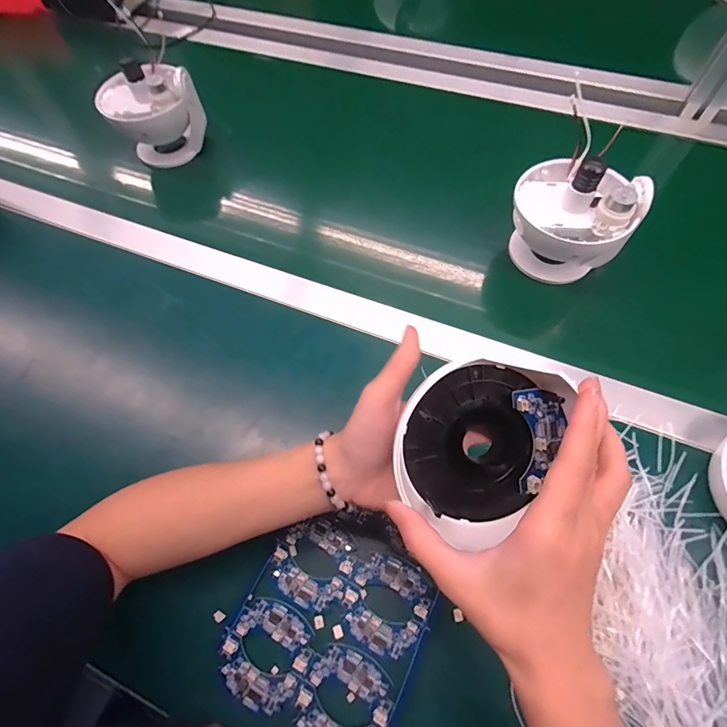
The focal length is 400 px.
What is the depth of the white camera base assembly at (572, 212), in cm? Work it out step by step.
Endpoints: (512, 204), (652, 204)
Real span ≈ 14.7 cm
Span in the image = 652 - 512 = 140 px
Depth = focal length × real span / span in the image = 400 × 14.7 / 140 = 42.0 cm
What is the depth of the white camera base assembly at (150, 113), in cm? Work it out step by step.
Endpoints: (97, 111), (205, 111)
Real span ≈ 14.5 cm
Span in the image = 205 - 97 = 108 px
Depth = focal length × real span / span in the image = 400 × 14.5 / 108 = 53.7 cm
